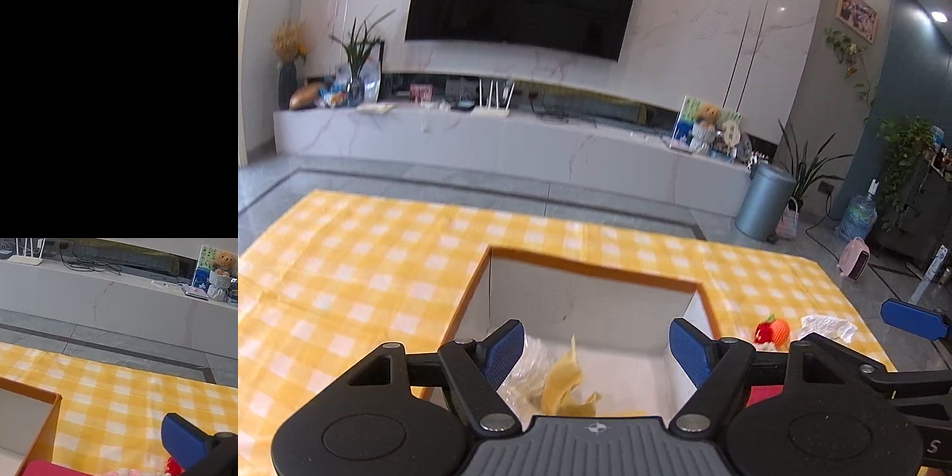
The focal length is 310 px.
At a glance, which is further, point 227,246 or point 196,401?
point 227,246

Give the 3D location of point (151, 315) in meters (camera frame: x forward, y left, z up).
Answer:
(1.733, -0.185, 0.233)

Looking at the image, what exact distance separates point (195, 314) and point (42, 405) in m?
1.517

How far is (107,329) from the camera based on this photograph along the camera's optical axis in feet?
5.866

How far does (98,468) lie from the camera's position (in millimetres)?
381

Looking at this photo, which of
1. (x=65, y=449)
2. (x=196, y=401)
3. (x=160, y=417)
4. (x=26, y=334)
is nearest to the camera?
(x=65, y=449)

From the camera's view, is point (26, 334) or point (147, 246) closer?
point (26, 334)

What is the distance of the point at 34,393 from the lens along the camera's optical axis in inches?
12.38

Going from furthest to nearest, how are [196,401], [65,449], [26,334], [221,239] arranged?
[221,239] > [26,334] > [196,401] > [65,449]

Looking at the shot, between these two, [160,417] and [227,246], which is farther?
[227,246]

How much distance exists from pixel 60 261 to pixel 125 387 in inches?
57.16

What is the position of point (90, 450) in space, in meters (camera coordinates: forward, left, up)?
(0.406, 0.036, -0.128)

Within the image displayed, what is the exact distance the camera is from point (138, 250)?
1.831 metres

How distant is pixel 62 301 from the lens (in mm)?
1723

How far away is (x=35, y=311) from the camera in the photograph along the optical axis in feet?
5.777

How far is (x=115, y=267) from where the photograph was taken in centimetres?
188.0

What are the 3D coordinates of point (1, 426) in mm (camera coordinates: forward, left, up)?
(344, 138, -85)

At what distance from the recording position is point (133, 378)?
595mm

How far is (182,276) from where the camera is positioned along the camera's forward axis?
74.40 inches

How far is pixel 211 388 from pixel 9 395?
43.5cm

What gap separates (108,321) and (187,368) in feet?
1.729

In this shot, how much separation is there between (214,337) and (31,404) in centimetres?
159.8

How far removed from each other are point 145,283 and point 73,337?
514 millimetres
